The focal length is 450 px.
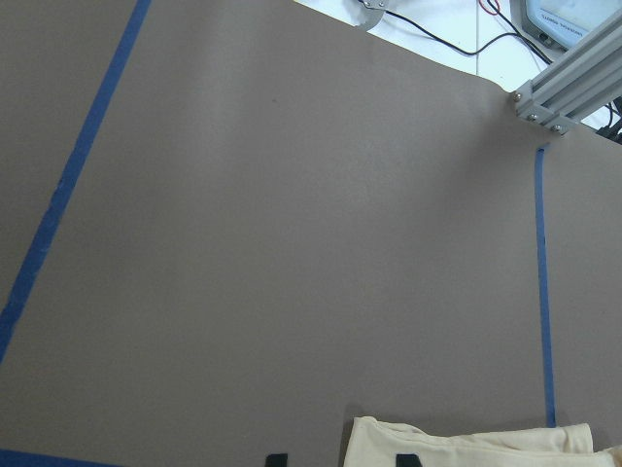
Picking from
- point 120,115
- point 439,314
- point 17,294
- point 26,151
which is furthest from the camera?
point 439,314

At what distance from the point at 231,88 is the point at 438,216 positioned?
20.5 cm

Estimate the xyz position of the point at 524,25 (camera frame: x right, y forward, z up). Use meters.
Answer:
(0.335, 0.709, 0.331)

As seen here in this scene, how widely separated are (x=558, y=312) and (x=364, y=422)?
21.9cm

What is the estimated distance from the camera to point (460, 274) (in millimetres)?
383

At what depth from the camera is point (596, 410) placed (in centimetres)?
38.6

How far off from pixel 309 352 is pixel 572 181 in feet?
1.142

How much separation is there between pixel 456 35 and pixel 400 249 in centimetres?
43.4

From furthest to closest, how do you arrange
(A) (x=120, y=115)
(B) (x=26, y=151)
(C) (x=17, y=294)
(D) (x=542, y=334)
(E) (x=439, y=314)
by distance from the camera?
(D) (x=542, y=334) → (E) (x=439, y=314) → (A) (x=120, y=115) → (B) (x=26, y=151) → (C) (x=17, y=294)

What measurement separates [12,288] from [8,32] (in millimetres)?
183

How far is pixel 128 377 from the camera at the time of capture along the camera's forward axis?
27.0 centimetres

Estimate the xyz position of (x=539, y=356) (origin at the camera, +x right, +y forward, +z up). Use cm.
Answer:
(19.4, 38.4, -10.2)

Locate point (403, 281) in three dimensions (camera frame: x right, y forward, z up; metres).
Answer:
(0.074, 0.361, -0.036)

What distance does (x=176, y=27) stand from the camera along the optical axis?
363mm

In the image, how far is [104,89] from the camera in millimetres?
325

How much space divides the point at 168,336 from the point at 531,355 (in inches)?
11.57

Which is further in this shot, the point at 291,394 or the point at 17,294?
the point at 291,394

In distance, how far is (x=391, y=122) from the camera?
1.352 ft

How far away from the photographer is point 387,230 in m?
0.371

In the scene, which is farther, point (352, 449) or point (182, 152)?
point (182, 152)

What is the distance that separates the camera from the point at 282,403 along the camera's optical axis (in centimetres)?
29.7

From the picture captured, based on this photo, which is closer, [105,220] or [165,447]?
[165,447]

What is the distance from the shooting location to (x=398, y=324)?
1.136ft
